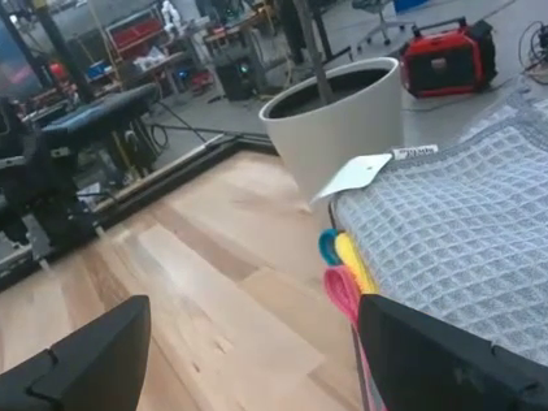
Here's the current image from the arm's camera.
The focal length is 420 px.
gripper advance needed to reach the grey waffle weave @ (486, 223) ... 8.2 cm
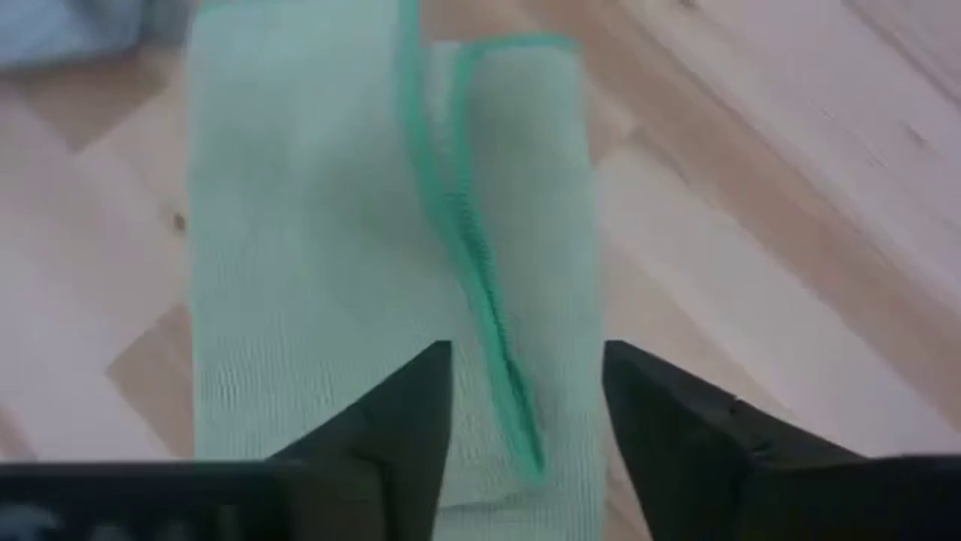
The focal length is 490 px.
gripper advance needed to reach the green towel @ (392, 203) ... 9.5 cm
